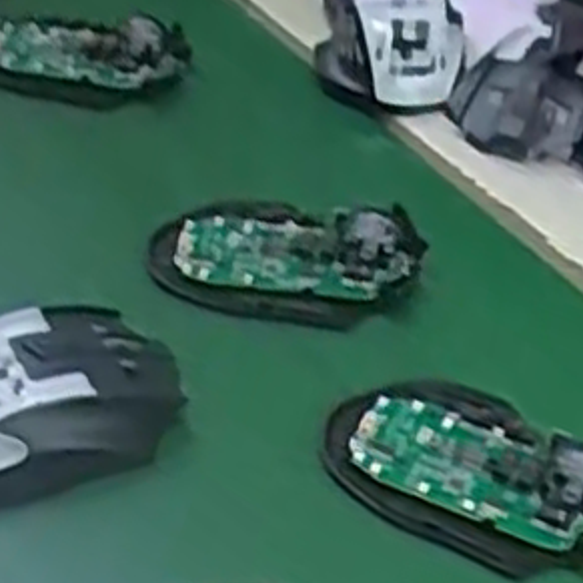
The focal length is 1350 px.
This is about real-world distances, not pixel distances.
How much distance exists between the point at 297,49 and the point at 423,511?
1.046 feet

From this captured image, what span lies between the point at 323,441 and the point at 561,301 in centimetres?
13.2

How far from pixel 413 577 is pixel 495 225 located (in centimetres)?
20.9

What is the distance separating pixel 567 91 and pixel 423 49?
7.7 cm

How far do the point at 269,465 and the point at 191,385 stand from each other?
50 mm

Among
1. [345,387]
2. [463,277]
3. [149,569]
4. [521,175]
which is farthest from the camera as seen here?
[521,175]

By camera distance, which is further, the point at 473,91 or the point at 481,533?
the point at 473,91

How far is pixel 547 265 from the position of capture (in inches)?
23.65

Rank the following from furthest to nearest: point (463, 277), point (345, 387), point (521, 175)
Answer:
point (521, 175)
point (463, 277)
point (345, 387)

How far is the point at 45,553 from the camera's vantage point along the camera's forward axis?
479 millimetres

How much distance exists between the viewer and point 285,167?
660mm

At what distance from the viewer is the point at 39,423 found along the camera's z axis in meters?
0.49

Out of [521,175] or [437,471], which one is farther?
[521,175]

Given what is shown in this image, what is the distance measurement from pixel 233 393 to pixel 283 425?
0.03m

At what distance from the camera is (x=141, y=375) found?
0.52m

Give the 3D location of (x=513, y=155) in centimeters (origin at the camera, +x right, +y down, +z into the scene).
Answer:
(10.3, -6.3, 65.7)

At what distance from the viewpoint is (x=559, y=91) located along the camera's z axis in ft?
2.18

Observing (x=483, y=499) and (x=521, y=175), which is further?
(x=521, y=175)

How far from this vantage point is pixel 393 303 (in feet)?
1.89

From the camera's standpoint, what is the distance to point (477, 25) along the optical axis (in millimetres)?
762

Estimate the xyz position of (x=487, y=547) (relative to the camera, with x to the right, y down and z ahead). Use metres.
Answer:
(0.069, 0.090, 0.477)

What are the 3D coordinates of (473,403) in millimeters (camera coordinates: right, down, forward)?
(70, 43, 527)

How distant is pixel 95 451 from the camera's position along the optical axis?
0.50 metres
